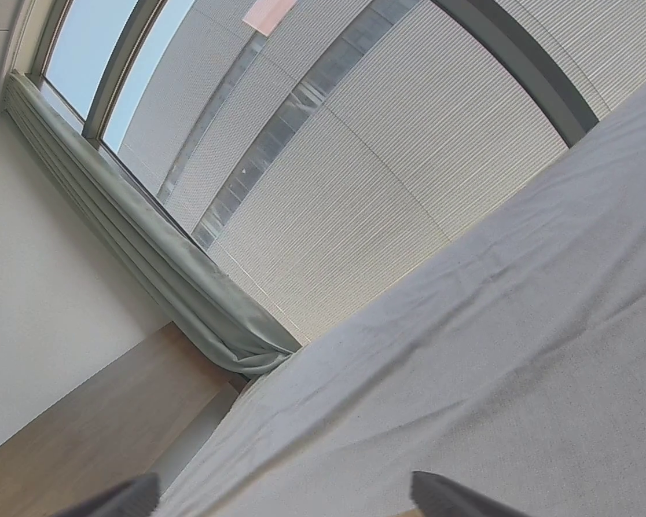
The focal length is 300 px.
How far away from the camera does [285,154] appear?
3.683ft

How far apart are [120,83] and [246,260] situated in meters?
1.183

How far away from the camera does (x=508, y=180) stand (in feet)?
3.088

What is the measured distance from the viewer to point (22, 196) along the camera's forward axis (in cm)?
114.1

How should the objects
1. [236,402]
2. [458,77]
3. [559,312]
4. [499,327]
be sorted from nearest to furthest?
[559,312], [499,327], [458,77], [236,402]

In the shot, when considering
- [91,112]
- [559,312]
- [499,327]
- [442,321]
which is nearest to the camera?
[559,312]

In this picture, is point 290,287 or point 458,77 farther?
point 290,287

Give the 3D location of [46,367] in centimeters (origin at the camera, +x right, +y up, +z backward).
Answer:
(-101.6, -35.4, -77.0)

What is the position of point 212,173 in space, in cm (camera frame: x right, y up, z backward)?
(-45.6, 37.4, -122.6)

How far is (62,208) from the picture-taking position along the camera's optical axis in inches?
50.69

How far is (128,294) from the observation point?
124.6 centimetres

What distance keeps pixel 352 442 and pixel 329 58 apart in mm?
1147

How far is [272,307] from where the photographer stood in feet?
4.287

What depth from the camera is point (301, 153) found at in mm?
1111

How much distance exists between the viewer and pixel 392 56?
0.945 m

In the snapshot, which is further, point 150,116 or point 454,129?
point 150,116

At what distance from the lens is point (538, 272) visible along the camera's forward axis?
38.6cm

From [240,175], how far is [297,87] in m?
0.400

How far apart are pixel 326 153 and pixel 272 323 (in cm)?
71.1

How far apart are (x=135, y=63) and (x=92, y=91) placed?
38.4 cm

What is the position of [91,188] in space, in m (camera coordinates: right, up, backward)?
(-1.101, 0.395, -1.215)

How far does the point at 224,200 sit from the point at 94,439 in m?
1.050

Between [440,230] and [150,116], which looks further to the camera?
[150,116]
